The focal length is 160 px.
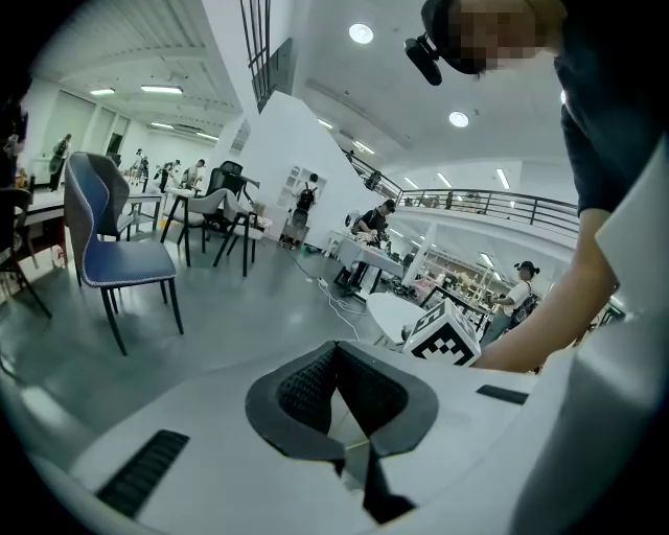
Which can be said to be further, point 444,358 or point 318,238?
point 318,238

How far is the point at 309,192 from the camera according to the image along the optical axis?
10.378 feet

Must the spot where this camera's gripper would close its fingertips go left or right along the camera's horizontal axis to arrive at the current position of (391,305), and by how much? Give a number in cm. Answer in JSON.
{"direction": "right", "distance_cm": 23.3}

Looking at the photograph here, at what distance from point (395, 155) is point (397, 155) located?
0.144 m

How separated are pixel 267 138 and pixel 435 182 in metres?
8.341

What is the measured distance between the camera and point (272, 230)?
148.79 inches

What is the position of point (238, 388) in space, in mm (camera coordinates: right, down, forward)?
(-481, 630, 595)

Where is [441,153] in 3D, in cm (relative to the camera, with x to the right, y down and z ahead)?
(449.9, -463.8, 509.4)

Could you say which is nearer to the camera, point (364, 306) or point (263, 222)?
point (364, 306)

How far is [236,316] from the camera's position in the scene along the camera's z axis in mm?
1047

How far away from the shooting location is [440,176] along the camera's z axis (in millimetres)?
6502

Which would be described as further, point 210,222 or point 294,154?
point 294,154

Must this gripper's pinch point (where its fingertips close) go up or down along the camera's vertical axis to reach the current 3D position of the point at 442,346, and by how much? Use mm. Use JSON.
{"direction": "down", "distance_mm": 40}

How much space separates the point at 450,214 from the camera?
4.233m

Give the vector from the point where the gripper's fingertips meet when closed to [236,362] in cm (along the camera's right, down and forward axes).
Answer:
(-56.3, 51.0, 61.4)

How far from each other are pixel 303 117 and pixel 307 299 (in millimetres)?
4633

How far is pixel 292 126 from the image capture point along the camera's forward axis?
3325 mm

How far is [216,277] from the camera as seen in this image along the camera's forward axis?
133.8 centimetres

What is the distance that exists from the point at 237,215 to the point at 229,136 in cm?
274.3

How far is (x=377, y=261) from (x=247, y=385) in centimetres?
185.9

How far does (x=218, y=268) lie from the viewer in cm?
151.1

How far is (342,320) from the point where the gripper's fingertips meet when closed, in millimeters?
1704

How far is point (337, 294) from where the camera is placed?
2.327 m

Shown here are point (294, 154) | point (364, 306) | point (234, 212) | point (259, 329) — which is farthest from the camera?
point (294, 154)

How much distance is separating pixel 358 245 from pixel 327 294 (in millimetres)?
800

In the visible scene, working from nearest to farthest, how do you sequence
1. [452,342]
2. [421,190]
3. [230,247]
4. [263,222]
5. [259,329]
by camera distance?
[452,342], [259,329], [230,247], [263,222], [421,190]

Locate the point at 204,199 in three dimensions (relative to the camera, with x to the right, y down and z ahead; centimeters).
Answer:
(-117.6, -57.7, 112.8)
